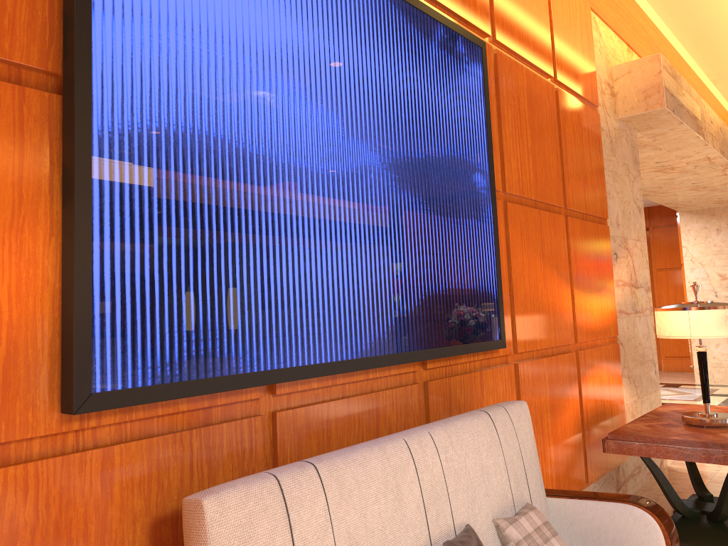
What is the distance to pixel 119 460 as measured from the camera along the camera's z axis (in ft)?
4.77

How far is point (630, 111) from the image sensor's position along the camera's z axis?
4.85 m

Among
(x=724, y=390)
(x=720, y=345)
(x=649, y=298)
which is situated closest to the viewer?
(x=649, y=298)

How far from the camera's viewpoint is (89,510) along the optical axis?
4.56 feet

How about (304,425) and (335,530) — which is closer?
(335,530)

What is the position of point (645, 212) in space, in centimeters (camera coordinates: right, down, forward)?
(529, -67, 1182)

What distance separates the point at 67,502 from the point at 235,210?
80 centimetres

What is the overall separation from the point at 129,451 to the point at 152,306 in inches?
13.4

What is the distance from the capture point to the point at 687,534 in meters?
3.38

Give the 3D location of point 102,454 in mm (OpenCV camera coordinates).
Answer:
(-592, 467, 1424)

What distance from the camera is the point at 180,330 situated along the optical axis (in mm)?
1557

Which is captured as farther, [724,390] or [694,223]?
[694,223]

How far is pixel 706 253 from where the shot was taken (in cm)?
997

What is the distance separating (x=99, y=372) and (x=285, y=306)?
58 centimetres

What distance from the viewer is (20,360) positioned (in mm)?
1310

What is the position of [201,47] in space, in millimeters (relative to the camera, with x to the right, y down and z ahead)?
(-437, -537, 1694)

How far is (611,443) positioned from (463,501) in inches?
68.4

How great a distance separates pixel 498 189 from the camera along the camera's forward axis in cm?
309

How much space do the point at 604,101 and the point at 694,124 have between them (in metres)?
1.28

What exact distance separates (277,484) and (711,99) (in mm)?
8524

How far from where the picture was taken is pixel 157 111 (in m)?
1.57

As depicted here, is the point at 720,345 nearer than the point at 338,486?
No

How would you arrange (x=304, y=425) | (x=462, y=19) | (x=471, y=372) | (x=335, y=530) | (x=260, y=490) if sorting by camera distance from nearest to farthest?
(x=260, y=490) → (x=335, y=530) → (x=304, y=425) → (x=471, y=372) → (x=462, y=19)
